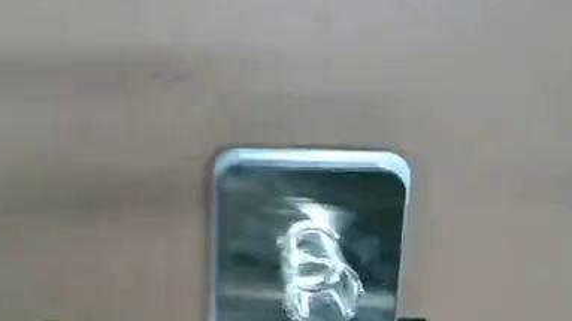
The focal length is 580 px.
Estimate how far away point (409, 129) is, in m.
0.44
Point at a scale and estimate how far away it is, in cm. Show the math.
Pixel: (308, 218)
Opposite edges: (212, 270), (398, 275)
Span in pixels = √((398 - 212)² + (275 - 270)²) = 186 px
True span ≈ 14.0 cm
Depth = focal length × true span / span in pixels = 580 × 14.0 / 186 = 43.7 cm
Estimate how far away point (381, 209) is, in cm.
42.3
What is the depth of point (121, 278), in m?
0.45
